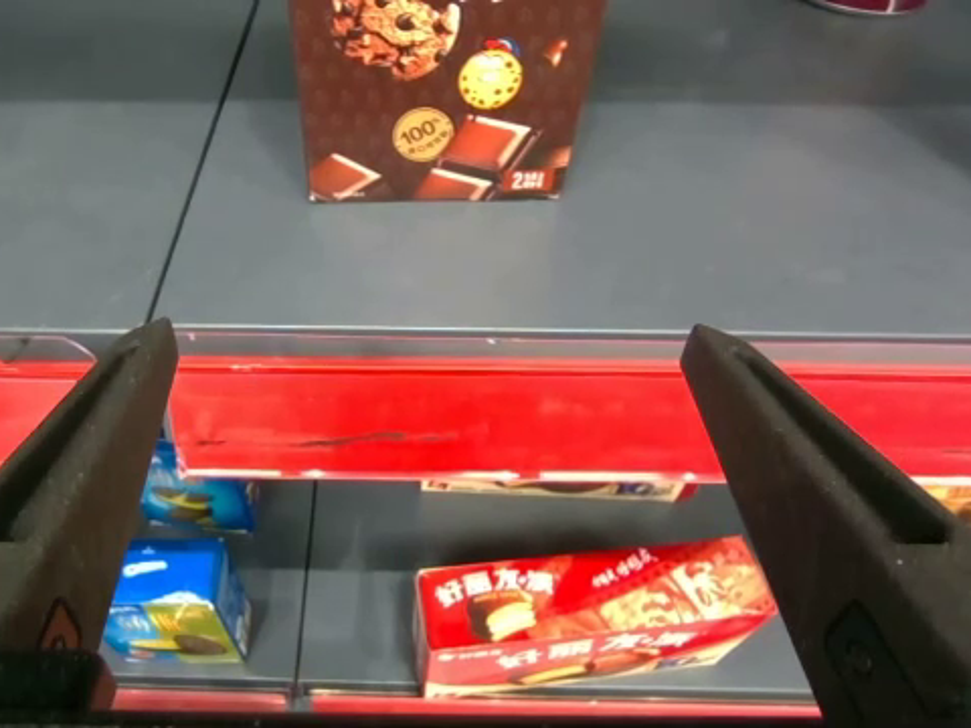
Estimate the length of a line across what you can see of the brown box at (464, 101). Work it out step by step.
Real span: about 8.8 cm
Edges: (300, 101), (585, 101)
Span in the image = 585 - 300 = 285 px
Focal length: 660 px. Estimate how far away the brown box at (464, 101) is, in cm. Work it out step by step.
Distance from the camera = focal length * real span / span in the image = 660 * 8.8 / 285 = 20.4 cm
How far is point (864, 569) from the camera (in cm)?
7.7
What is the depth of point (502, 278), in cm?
20.9
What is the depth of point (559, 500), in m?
0.584
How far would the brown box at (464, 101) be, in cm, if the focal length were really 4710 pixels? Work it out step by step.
Distance from the camera = focal length * real span / span in the image = 4710 * 8.8 / 285 = 145.4 cm
